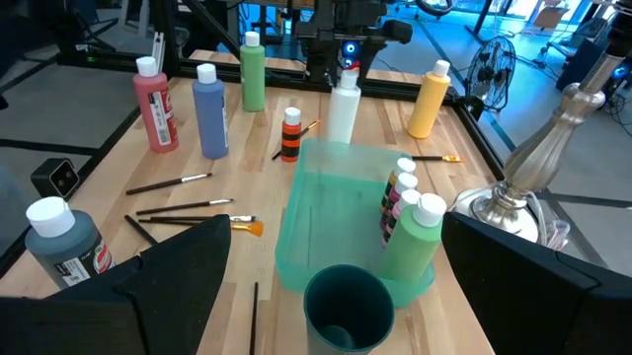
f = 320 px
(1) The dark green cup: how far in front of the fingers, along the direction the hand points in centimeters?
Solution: 17.7 cm
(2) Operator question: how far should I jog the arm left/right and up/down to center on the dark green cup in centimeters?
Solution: 2.6 cm to the right and 19.3 cm down
